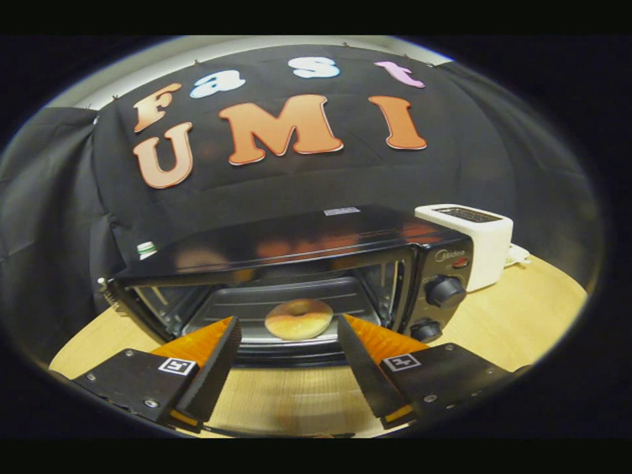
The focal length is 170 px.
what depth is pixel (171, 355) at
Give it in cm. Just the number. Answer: 5.2
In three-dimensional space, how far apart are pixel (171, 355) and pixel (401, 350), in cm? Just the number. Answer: 14.2
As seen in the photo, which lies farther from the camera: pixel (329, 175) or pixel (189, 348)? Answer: pixel (329, 175)
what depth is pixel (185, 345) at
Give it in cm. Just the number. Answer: 6.7
